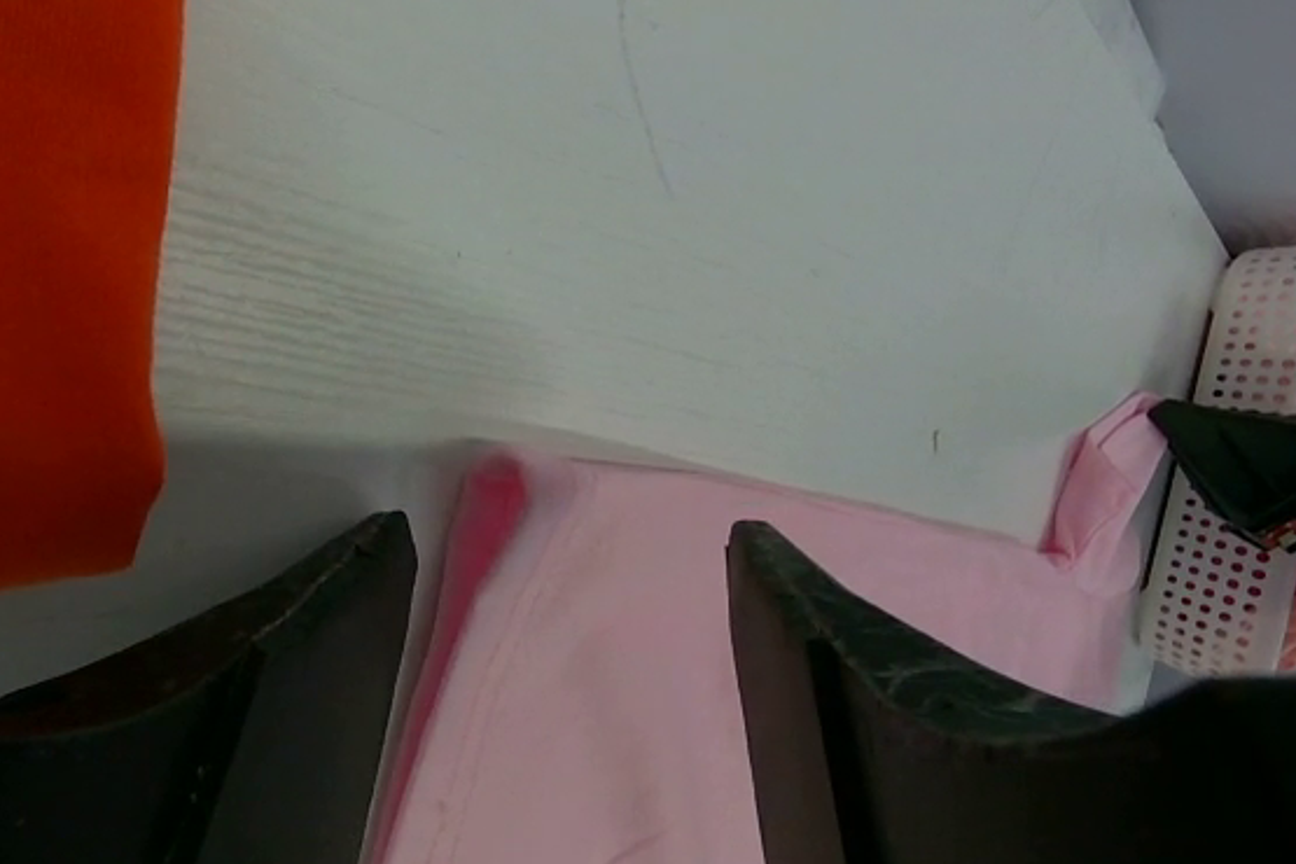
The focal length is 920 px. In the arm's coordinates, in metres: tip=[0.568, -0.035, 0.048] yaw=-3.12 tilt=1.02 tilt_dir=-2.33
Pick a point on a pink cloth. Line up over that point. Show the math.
Pink cloth: at (573, 841)
Spot straight below the gripper: (472, 510)
Error right in the image ≈ 0.029 m
Error up in the image ≈ -0.087 m
Image right, in the arm's axes = (cos(yaw), sin(yaw)) = (cos(-3.12), sin(-3.12)) = (-1.000, -0.022)
Image up, in the arm's axes = (-sin(yaw), cos(yaw)) = (0.022, -1.000)
Move = error right × image right + error up × image up = 0.029 × (-1.000, -0.022) + (-0.087) × (0.022, -1.000) = (-0.031, 0.086) m
Goal = tip + move = (0.568, -0.035) + (-0.031, 0.086) = (0.537, 0.051) m
Distance to move = √((-0.031)² + 0.086²) = 0.091 m
Lined up before moving (within 0.02 m)? 0.091 ≥ 0.02, so no
